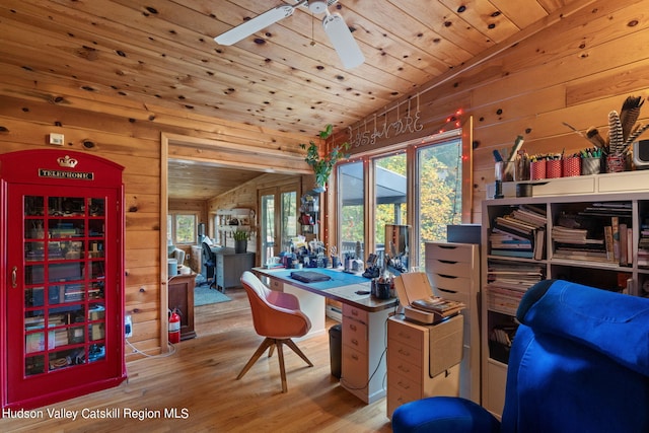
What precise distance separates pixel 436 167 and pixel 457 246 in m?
1.17

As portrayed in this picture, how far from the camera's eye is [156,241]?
2.95 meters

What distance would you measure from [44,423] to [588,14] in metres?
4.38

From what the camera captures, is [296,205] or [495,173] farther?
[296,205]

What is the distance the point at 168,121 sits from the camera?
2959 millimetres

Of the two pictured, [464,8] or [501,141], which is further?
[501,141]

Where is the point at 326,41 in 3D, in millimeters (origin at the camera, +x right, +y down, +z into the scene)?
(11, -1260, 2225)

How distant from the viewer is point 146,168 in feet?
9.46

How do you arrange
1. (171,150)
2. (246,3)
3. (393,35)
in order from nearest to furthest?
1. (246,3)
2. (393,35)
3. (171,150)

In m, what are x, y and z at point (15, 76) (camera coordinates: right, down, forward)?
(-2.26, -1.02, 2.27)

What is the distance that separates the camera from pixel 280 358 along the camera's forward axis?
244 centimetres

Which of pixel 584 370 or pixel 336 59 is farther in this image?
pixel 336 59

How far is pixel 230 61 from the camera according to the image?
7.72ft

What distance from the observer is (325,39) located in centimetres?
220

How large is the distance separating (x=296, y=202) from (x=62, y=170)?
294 centimetres

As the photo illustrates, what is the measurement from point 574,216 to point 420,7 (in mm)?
1544

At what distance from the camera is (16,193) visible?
211 cm

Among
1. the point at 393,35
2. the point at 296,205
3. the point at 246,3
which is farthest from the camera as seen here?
the point at 296,205

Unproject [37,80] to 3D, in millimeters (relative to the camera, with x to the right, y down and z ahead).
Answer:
(-2177, -1029, 2346)

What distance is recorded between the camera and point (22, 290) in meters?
2.17

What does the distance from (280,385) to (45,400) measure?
1681mm

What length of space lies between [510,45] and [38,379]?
4204 millimetres

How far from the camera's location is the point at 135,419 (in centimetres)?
209
